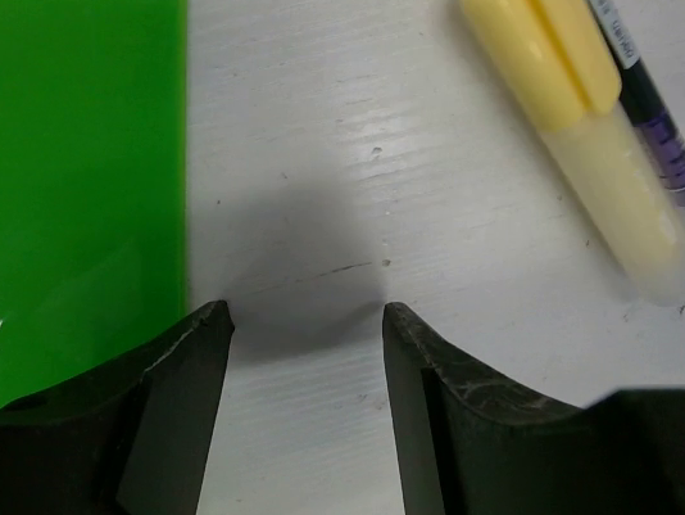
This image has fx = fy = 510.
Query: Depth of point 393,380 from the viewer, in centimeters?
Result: 12.6 centimeters
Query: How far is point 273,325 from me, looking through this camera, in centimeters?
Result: 15.7 centimeters
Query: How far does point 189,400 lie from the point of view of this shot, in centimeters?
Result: 10.8 centimeters
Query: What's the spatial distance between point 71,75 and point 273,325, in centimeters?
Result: 8.8 centimeters
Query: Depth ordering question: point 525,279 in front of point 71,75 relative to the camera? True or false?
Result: False
